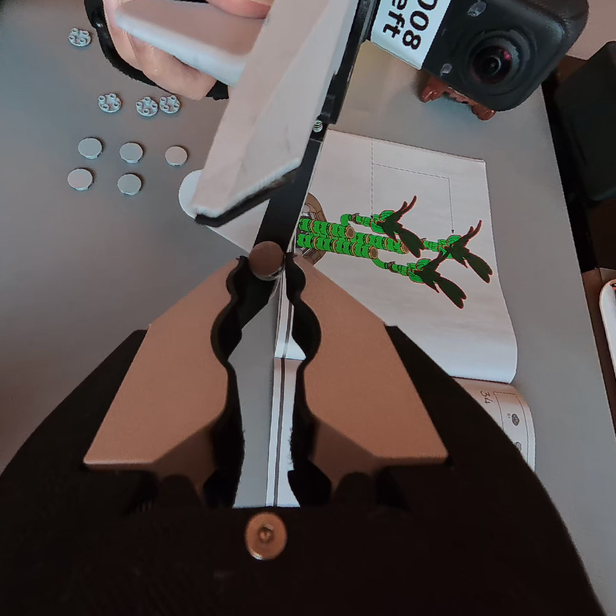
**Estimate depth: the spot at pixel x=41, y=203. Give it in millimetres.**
215mm.

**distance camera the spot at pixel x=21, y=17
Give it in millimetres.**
243mm.

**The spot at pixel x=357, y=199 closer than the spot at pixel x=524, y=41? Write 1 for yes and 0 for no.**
0

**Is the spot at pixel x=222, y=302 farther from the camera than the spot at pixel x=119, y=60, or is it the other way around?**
The spot at pixel x=119, y=60.

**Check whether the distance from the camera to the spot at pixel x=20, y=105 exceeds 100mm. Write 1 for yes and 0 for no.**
1

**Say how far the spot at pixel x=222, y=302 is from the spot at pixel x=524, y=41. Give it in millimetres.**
157mm.

